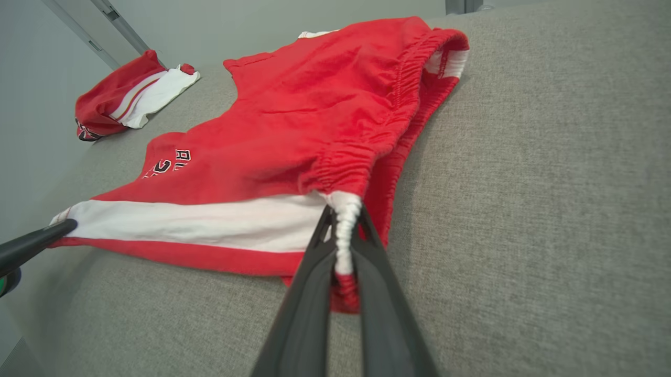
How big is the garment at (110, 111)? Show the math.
Physical span ≈ 18.2 cm
Endpoints: (78, 136), (166, 70)
Span in the image = sqrt((166 - 78)^2 + (136 - 70)^2) = 110 px
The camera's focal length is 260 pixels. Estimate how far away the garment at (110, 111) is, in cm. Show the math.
Depth = focal length * physical span / span in the image = 260 * 18.2 / 110 = 43.0 cm
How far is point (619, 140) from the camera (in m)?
0.124
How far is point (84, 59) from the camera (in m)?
0.669
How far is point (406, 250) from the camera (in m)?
0.132
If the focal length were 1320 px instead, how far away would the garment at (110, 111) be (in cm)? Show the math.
Depth = focal length * physical span / span in the image = 1320 * 18.2 / 110 = 218.4 cm
